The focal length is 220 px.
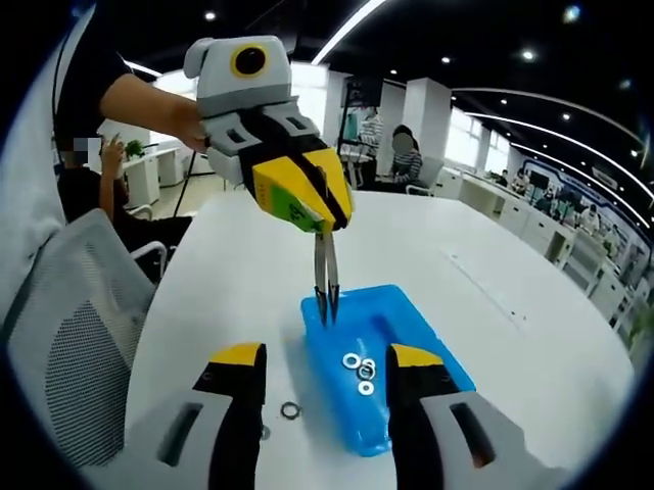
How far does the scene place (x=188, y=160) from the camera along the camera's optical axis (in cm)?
356.5

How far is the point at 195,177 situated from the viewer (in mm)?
3736

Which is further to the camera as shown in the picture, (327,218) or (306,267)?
(306,267)

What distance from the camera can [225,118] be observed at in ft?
0.412

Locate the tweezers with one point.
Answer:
(325, 270)

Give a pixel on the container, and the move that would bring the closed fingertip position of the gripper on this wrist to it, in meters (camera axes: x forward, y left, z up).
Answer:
[365,420], offset (0.026, -0.030, -0.097)

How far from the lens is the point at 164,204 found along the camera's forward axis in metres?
2.371

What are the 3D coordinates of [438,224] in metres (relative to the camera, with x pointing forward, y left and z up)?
(0.627, -0.356, 0.082)

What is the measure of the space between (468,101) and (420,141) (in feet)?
6.459

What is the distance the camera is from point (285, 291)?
0.991 ft

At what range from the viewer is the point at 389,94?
3739 mm

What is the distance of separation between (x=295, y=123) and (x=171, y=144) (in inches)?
188.21

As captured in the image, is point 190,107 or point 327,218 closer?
point 327,218

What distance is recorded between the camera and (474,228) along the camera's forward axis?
65.7 centimetres

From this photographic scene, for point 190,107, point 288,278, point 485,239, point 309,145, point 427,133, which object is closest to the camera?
point 309,145

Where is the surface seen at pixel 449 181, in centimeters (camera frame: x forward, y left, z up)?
(280.2, -184.2, 104.1)

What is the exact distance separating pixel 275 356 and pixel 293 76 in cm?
466.2

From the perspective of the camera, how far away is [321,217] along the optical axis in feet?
0.307

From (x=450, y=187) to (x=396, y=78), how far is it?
9.468ft
